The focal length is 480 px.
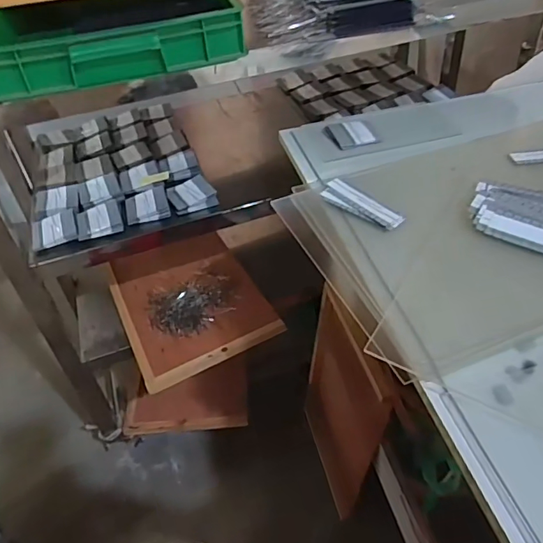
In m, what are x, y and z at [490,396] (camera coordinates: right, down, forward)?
(0.203, 0.116, 0.453)

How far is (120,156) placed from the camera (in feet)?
3.299

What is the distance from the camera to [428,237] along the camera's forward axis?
1.948 ft

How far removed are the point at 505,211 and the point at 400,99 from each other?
576 mm

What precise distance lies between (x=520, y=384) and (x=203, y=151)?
2.586 feet

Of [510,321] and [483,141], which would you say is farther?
[483,141]

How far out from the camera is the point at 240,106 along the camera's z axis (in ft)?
3.865

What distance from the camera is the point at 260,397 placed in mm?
1223

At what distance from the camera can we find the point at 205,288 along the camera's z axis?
3.531 ft

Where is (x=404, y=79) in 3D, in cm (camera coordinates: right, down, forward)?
(32.5, -47.0, 116.1)

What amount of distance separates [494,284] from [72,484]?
113.1 centimetres

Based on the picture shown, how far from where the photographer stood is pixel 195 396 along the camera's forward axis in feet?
3.796

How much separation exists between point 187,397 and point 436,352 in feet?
2.621

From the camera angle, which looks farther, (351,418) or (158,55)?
(351,418)

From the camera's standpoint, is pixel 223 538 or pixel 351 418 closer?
pixel 351 418

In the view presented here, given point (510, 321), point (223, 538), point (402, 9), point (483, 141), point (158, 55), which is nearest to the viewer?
point (510, 321)

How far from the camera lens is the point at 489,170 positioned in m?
0.708

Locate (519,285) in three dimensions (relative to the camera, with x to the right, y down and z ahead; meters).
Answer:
(0.266, 0.015, 0.520)

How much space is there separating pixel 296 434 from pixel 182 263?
0.510 m

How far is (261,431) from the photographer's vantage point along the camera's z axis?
1.224 metres

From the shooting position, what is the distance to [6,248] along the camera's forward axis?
766 millimetres

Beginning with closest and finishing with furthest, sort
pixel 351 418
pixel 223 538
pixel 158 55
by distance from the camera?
pixel 158 55 < pixel 351 418 < pixel 223 538

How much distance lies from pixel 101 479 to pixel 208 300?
0.566 metres
